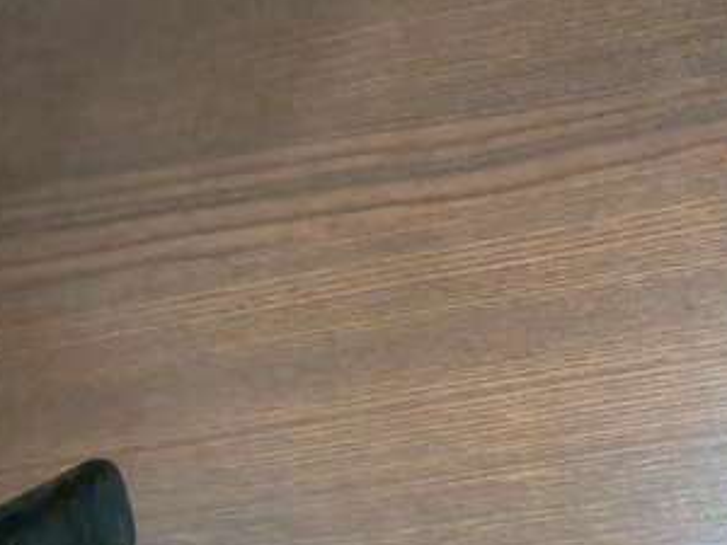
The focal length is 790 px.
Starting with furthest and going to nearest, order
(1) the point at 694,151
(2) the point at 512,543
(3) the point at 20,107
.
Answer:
(3) the point at 20,107 > (2) the point at 512,543 > (1) the point at 694,151

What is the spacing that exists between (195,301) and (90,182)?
6.2 cm

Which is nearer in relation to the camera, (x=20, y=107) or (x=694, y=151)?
(x=694, y=151)

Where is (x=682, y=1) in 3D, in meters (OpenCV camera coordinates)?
(0.115, -0.099, 0.265)

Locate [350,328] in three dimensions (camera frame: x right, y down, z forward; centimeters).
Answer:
(-0.3, 2.0, 30.2)

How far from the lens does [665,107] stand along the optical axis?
0.268 m

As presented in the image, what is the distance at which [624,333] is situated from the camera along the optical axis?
0.275 metres

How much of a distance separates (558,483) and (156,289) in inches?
6.64

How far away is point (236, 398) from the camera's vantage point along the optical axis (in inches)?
12.42

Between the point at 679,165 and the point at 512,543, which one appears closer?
the point at 679,165

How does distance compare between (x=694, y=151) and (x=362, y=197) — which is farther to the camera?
(x=362, y=197)

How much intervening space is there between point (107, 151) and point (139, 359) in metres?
0.081

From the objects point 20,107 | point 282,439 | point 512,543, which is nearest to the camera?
point 512,543

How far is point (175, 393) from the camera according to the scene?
0.322m

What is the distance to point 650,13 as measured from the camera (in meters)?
0.268

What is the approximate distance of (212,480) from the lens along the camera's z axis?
1.047 feet

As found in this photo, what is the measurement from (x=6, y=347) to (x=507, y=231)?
0.201 m

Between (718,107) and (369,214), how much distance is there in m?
0.134

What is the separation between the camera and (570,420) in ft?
0.924

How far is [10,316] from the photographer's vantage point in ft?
1.111

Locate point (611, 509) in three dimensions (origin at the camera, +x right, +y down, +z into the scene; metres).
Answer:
(0.090, 0.086, 0.279)

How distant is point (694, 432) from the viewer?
0.885 ft

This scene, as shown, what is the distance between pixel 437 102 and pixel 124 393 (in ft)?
0.536
